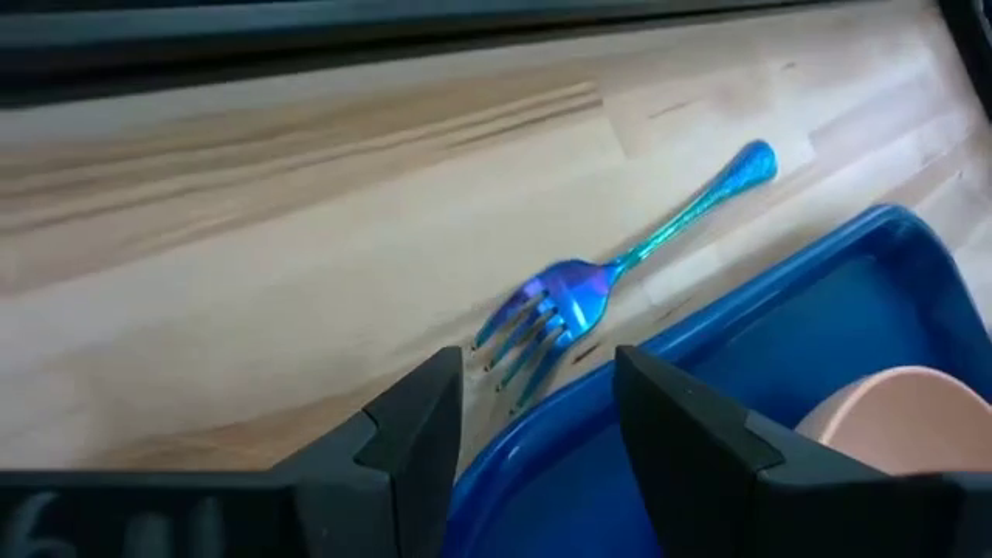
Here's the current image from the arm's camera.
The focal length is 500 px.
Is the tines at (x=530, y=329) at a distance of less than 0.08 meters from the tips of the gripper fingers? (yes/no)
yes
